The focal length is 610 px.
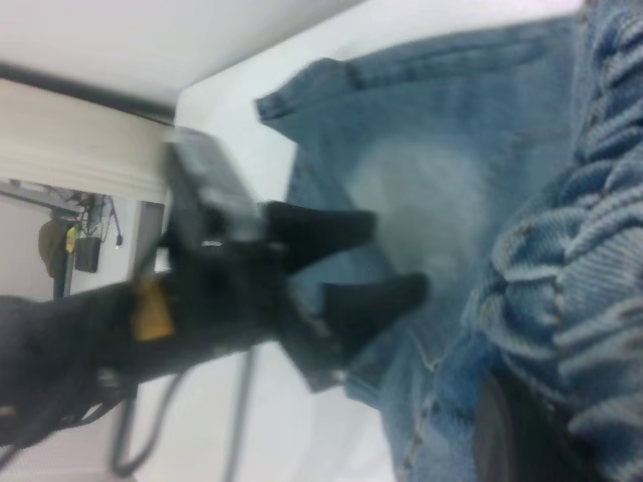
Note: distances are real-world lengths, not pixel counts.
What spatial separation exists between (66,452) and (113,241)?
1555 mm

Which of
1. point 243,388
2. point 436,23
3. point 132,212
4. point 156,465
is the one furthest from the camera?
point 132,212

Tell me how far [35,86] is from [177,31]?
0.363m

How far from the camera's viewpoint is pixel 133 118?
3.254ft

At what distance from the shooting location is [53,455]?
2.922 metres

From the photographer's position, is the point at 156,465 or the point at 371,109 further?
the point at 156,465

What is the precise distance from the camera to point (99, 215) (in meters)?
2.104

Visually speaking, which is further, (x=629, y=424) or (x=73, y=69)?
(x=73, y=69)

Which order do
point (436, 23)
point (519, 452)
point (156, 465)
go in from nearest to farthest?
point (519, 452)
point (436, 23)
point (156, 465)

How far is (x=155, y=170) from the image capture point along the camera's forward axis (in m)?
1.006

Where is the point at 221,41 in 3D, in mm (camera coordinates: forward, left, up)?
(733, 113, 245)

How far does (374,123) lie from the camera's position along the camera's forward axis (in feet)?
1.505

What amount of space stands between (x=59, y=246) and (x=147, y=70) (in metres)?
1.913

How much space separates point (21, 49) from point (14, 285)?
220.0cm

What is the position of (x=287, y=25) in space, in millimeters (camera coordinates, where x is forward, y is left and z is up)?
(663, 31, 239)

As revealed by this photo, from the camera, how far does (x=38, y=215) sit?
2.695 meters

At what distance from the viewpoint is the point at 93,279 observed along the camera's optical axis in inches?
82.37

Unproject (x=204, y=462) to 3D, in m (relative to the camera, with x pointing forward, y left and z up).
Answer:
(0.697, 0.126, -0.245)

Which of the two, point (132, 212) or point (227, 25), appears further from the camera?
point (132, 212)

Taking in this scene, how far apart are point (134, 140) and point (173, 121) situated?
0.095 m

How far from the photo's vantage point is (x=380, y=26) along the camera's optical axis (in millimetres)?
500

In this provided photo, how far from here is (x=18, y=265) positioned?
9.032ft

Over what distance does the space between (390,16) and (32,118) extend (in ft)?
2.073
